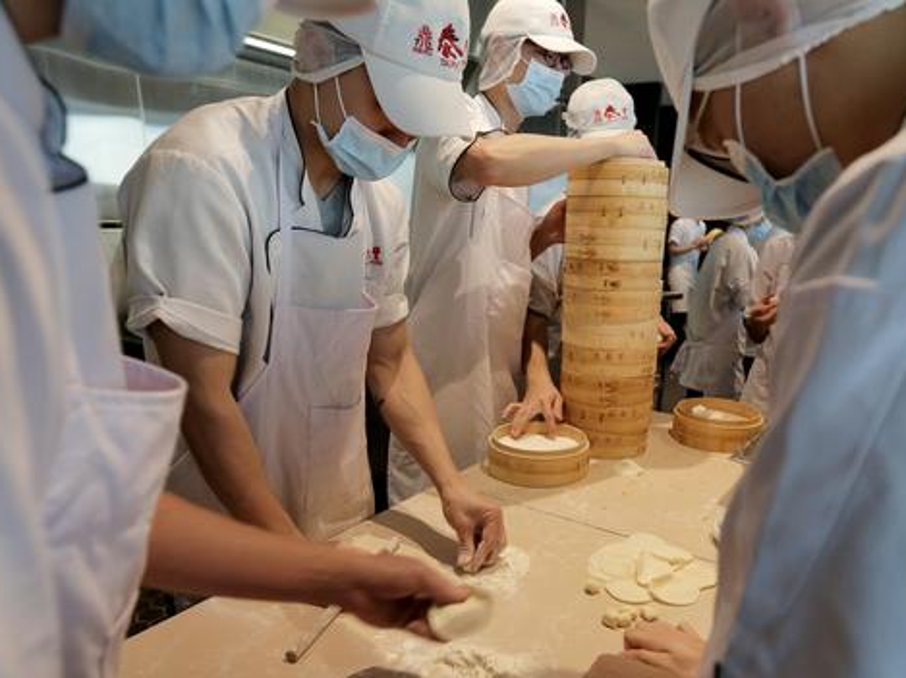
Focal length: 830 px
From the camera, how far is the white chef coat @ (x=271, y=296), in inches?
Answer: about 45.0 inches
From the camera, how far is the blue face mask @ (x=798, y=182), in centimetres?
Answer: about 72.2 centimetres
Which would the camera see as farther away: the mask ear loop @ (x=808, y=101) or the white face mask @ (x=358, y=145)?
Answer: the white face mask
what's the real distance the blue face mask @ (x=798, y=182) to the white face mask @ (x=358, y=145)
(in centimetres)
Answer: about 64.8 centimetres
